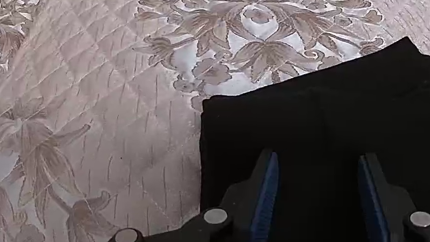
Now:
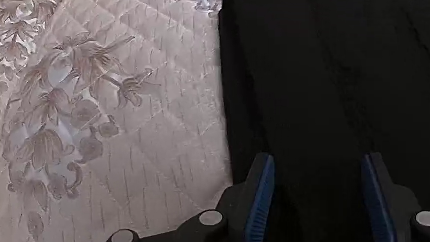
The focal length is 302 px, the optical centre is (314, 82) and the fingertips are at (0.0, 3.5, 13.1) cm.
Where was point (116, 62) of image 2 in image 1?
[67, 168]
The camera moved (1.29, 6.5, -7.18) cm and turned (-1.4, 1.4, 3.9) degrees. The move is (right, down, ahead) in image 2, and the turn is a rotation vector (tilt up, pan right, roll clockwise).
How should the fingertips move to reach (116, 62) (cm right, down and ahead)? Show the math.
Match in image 1: (67, 168)
Lens distortion: too large to triangulate
Depth: about 18.3 cm
Right of the camera: about -14.2 cm
Down from the camera: about -1.4 cm
Offset = (right, down, depth) - fingertips = (-14.2, -1.4, 18.3) - (0.0, 3.5, 13.1) = (-14.2, -4.9, 5.2) cm
Between the fingers? no
